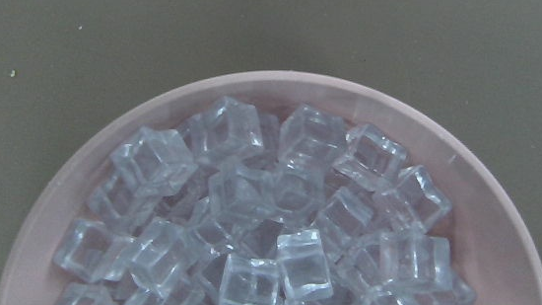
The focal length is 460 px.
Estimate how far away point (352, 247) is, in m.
0.212
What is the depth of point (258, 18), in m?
0.266
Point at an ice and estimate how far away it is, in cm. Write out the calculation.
Location: (302, 260)
Endpoints: (296, 232), (310, 299)
Size in pixels = √((310 - 296)² + (299 - 232)²) = 68 px
True size ≈ 3.0 cm
Depth = focal length · true size / size in pixels = 460 · 3.0 / 68 = 20.3 cm
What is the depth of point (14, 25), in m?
0.265
